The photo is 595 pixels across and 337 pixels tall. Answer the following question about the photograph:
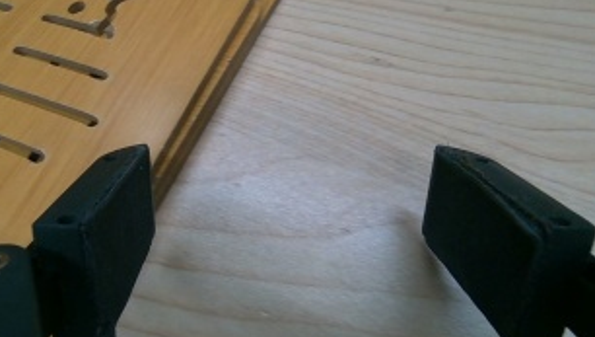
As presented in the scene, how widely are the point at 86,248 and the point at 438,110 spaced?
4.14 inches

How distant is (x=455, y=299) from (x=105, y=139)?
0.101m

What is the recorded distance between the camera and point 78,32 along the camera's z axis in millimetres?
134

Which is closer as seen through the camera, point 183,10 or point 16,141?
point 16,141

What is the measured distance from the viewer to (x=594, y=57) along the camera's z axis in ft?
0.458

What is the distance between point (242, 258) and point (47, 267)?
0.175ft

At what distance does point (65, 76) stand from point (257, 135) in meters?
0.064

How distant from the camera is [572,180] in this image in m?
0.120

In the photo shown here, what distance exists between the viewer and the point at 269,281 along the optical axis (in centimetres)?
10.6

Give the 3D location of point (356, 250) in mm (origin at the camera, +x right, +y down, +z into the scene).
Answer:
(15, 21, 110)

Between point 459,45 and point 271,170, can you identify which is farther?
point 459,45

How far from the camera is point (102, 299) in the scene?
2.59 inches

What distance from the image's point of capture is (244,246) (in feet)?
0.361

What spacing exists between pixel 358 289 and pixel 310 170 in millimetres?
34

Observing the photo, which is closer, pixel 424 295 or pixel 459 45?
pixel 424 295

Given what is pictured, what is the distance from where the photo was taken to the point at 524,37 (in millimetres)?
143

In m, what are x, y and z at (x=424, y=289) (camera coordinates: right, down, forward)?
(0.030, 0.029, 0.106)

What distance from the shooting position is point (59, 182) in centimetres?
11.0

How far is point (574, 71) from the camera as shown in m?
0.137

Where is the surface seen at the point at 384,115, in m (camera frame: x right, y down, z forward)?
(0.025, -0.016, 0.129)
